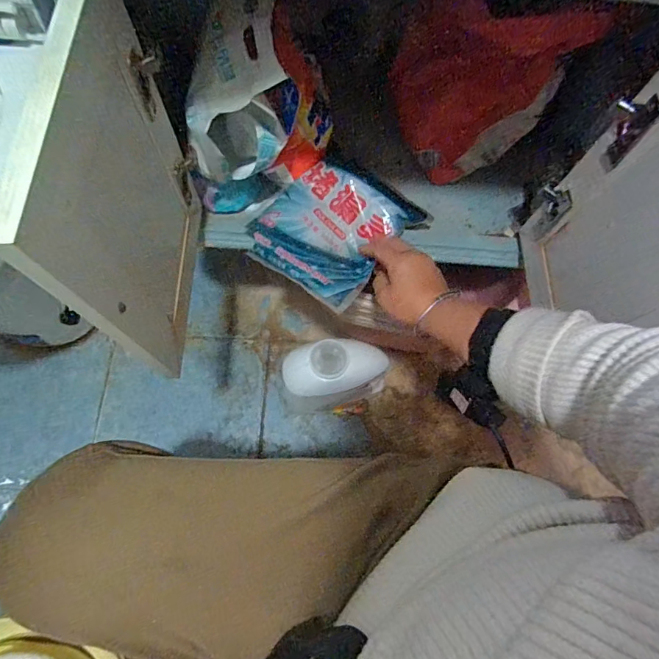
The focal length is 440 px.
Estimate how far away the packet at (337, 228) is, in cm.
56.3
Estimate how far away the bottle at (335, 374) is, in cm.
72.6
